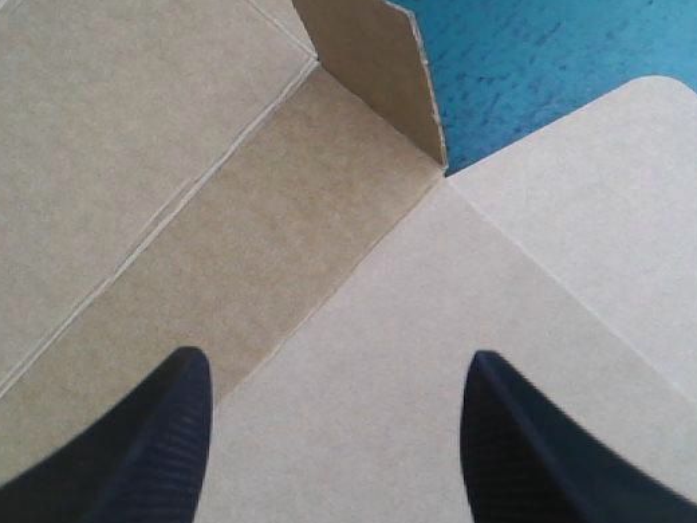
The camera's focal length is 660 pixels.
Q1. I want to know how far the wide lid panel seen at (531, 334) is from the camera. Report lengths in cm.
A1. The depth is 29.6 centimetres.

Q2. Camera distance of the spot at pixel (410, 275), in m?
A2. Around 0.311 metres.

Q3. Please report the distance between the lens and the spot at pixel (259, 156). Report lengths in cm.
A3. Estimated at 33.5 centimetres.

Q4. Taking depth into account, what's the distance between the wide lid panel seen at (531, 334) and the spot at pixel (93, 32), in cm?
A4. Roughly 28.4 centimetres.

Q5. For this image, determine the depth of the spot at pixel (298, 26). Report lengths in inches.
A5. It's roughly 13.3 inches from the lens.

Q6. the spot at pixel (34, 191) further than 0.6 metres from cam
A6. No.

